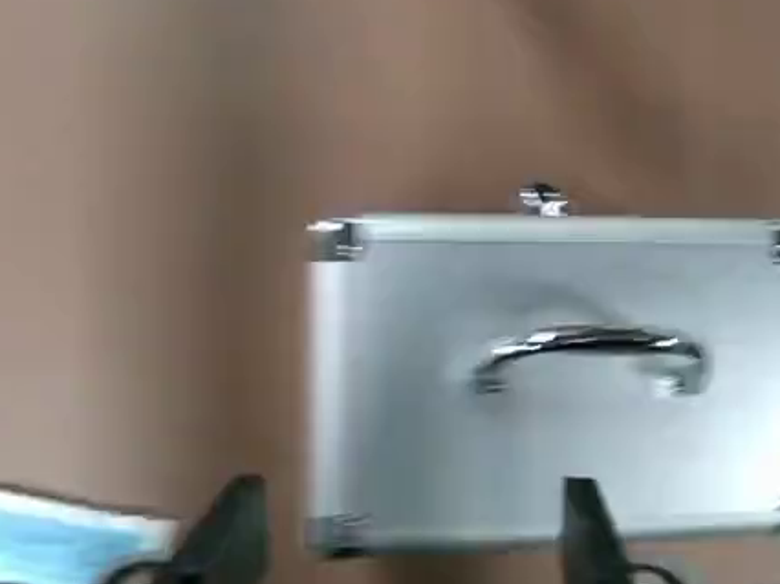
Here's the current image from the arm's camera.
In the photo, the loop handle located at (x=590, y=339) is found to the right of the gripper.
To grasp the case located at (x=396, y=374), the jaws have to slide left.
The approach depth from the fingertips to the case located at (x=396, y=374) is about seventeen centimetres.
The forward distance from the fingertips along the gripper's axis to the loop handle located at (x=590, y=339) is seventeen centimetres.
